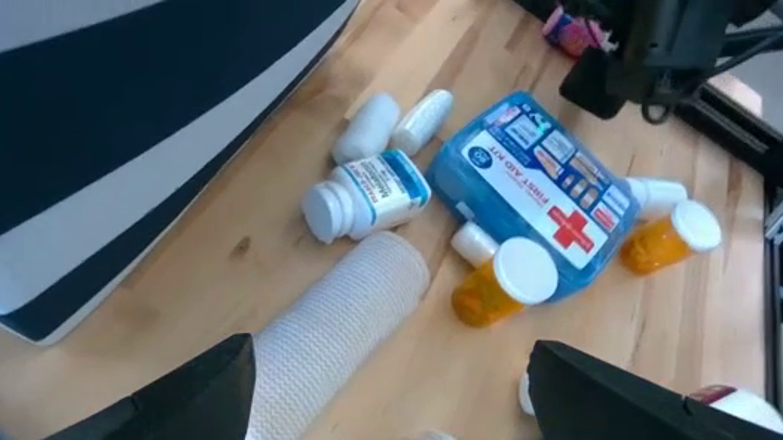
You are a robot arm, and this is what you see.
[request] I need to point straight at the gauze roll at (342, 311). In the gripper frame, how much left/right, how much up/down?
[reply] 1.5 cm left / 6.7 cm down
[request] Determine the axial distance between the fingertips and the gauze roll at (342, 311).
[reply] 17.0 cm
